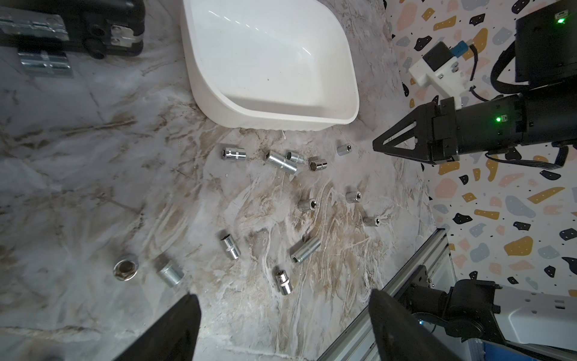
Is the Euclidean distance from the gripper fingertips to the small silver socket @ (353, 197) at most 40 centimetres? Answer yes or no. Yes
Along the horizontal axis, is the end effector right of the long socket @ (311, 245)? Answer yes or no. No
